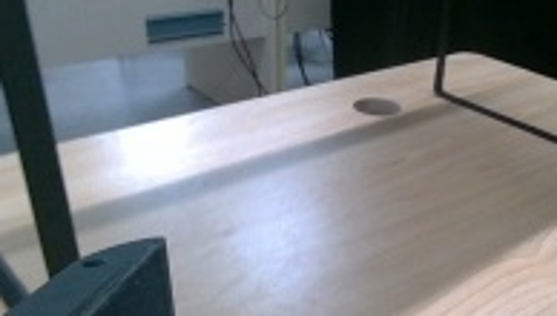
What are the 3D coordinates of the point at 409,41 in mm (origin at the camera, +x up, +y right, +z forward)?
(306, 346, 1651)

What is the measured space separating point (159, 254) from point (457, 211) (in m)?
0.482

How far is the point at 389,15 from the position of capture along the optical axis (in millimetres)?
1683

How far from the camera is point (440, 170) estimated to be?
61.5 centimetres

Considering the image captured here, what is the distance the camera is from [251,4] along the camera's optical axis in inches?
76.48

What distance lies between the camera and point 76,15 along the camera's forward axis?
5.701ft

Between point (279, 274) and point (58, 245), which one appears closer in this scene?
point (58, 245)

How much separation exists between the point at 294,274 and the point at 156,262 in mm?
375

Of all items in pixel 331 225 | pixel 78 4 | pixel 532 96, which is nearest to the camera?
pixel 331 225

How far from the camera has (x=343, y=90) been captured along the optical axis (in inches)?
33.12

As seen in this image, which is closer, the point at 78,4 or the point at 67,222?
the point at 67,222

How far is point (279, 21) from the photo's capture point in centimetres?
197.9

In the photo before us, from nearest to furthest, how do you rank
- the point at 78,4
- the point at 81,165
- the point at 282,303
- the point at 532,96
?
the point at 282,303 → the point at 81,165 → the point at 532,96 → the point at 78,4

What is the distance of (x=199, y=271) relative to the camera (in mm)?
465

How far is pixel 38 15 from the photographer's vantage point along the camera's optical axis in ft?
5.569

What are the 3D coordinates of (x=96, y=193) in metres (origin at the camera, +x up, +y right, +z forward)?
(-0.033, -0.154, 0.580)

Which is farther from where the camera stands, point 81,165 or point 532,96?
point 532,96

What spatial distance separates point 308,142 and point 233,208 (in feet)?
0.524

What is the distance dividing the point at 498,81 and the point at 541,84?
0.065 m

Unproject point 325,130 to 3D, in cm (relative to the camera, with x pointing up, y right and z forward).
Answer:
(3.0, 5.5, 71.6)

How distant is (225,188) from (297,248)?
0.393 feet

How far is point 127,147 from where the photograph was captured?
0.671 metres
